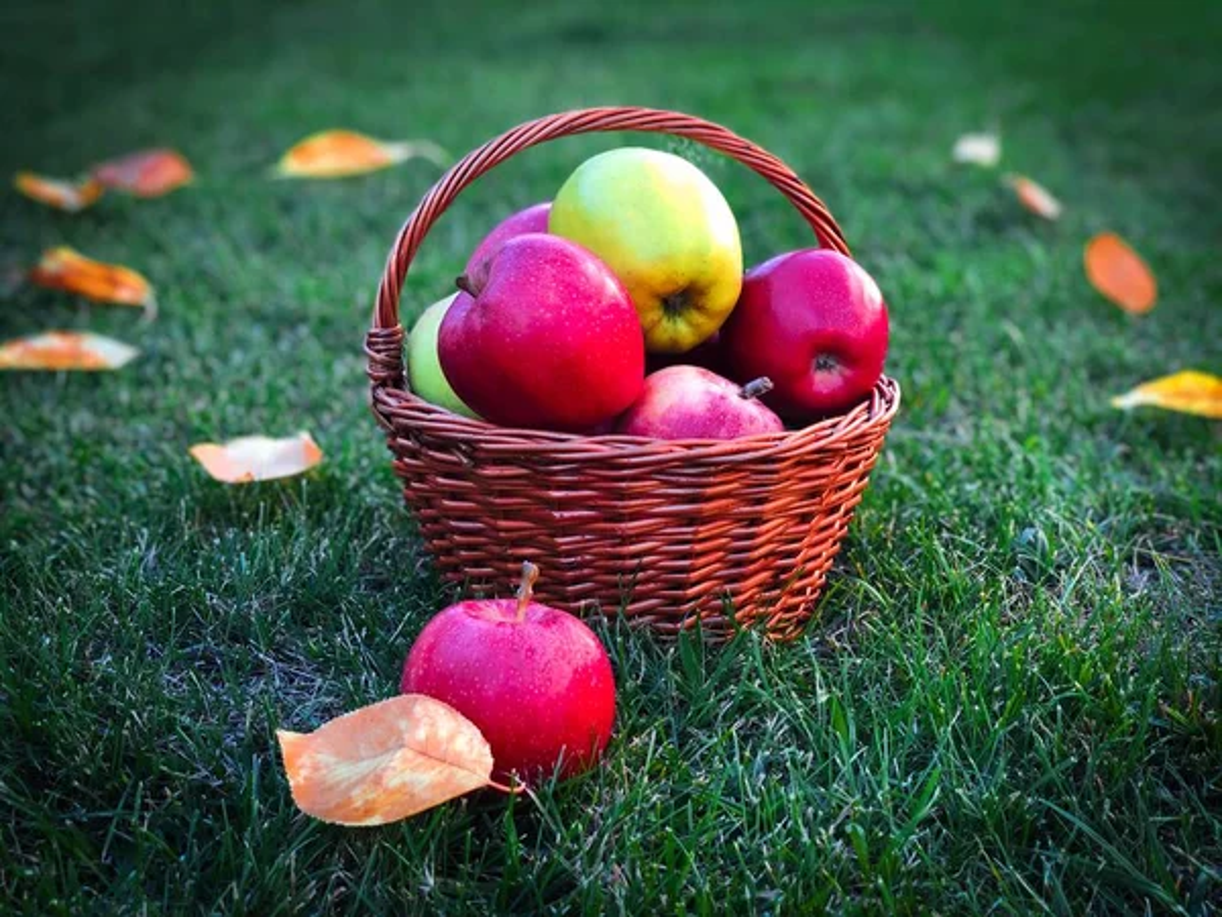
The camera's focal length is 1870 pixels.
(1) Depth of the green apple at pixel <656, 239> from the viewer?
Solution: It's about 73.0cm away.
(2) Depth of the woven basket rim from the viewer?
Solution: It's about 67.1cm away.
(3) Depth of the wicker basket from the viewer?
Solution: It's about 67.5cm away.
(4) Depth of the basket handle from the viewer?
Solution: It's about 72.8cm away.
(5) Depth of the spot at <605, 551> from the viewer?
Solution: It's about 69.5cm away.
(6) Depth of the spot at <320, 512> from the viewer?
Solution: It's about 83.9cm away.
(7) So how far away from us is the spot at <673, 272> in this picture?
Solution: 73.2cm from the camera.
